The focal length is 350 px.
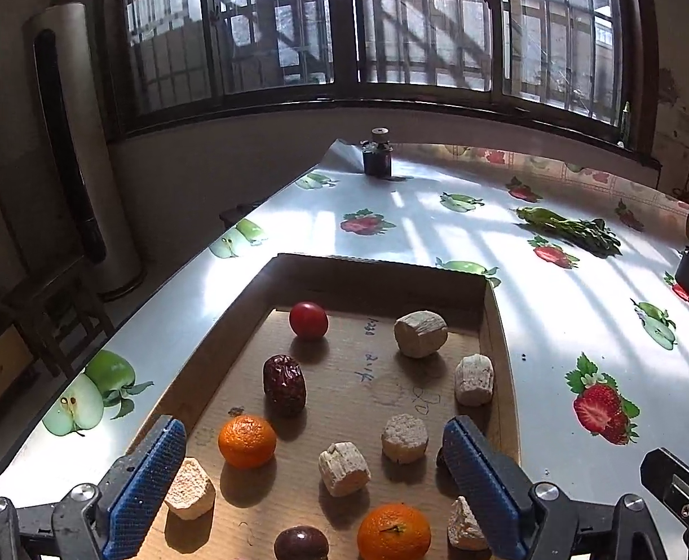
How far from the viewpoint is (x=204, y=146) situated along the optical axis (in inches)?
57.46

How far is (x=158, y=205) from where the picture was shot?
1688 millimetres

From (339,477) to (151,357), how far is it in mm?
194

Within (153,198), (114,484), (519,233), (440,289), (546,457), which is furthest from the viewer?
(153,198)

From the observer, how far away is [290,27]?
124.7cm

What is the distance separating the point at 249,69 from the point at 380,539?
1.79 m

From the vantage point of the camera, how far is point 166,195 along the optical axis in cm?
164.6

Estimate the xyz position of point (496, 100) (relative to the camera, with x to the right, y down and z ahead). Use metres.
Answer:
(0.629, -0.750, 1.191)

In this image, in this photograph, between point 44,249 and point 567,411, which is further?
point 44,249

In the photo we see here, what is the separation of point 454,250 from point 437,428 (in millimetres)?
257

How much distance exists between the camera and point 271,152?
4.639 ft

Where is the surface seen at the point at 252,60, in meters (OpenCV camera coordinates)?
(-0.408, -1.068, 1.382)

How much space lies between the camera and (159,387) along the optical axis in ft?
0.77

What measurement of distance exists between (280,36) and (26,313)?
5.222 feet

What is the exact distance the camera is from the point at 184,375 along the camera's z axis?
8.17 inches

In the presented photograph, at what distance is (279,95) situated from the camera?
141.4 cm

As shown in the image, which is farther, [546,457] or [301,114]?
[301,114]

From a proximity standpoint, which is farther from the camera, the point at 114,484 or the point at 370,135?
the point at 370,135

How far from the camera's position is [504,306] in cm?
31.9

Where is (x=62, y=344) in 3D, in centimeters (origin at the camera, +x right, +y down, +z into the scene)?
(-138.3, 27.7, 127.3)

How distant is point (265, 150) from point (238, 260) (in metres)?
1.18

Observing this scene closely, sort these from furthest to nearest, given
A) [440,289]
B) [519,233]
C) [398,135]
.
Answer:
[398,135] → [519,233] → [440,289]

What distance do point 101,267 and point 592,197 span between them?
2068 mm
